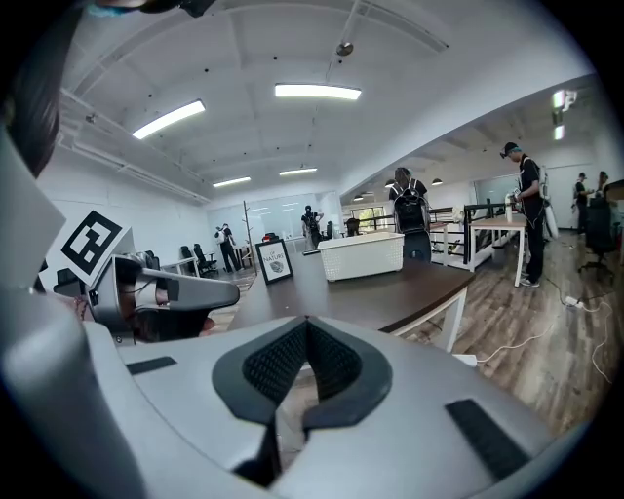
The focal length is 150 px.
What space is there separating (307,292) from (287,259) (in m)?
0.281

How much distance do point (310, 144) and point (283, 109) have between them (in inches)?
63.42

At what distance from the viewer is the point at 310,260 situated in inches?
41.58

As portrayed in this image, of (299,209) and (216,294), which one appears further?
(299,209)

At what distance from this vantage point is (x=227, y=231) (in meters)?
4.622

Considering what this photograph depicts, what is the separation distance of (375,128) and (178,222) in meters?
5.922

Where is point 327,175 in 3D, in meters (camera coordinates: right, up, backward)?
(0.677, 2.617, -5.203)

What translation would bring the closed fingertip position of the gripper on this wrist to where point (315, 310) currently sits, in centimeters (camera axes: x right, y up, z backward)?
(2.5, -13.0, -29.2)

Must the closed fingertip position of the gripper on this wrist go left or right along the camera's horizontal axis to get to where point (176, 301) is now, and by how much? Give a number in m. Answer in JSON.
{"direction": "left", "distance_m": 0.105}

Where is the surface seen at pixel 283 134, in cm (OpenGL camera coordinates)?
(-69.5, 302.9, -341.4)

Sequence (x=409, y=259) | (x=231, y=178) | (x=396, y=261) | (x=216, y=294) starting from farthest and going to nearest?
(x=231, y=178), (x=409, y=259), (x=396, y=261), (x=216, y=294)

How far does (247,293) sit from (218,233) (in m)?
4.904

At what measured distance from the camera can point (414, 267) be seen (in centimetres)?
54.6

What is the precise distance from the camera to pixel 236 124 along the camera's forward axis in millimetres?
2689

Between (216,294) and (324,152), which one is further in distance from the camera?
(324,152)

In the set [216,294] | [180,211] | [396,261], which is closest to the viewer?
[216,294]

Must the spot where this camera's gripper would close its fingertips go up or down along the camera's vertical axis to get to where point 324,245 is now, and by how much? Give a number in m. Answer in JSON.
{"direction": "up", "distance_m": 0.057}

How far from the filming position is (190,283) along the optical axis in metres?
0.111

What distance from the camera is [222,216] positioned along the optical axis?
5.019 m

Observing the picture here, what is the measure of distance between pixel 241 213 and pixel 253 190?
3.149 ft

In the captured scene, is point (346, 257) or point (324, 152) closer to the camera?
point (346, 257)

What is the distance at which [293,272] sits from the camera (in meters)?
0.832

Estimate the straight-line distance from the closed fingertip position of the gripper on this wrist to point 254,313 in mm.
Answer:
392

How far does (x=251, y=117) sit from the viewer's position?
2607mm

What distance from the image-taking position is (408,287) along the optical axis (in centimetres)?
40.5

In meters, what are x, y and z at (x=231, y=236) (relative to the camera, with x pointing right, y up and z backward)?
(-2.634, 0.323, -4.696)

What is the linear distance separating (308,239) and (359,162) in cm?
272.8
